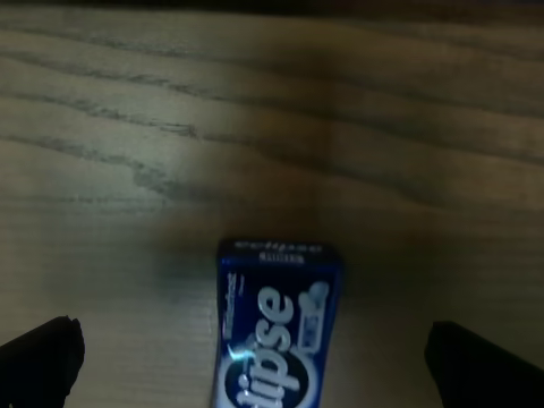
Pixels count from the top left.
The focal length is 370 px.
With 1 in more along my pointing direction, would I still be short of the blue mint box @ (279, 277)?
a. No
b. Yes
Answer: a
